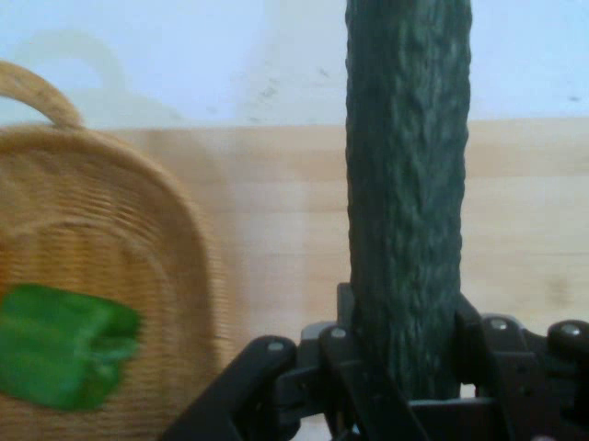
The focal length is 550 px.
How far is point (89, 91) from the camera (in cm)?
39.2
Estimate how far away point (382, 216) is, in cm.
14.3
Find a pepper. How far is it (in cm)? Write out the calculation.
Position in the image: (66, 342)
Edges: (51, 407), (76, 293)
Span in pixels = √((76 − 51)² + (407 − 293)²) = 117 px
Actual span ≈ 6.4 cm
Distance = focal length × actual span ÷ span in pixels = 550 × 6.4 ÷ 117 = 30.1 cm
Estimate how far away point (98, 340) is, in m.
0.319
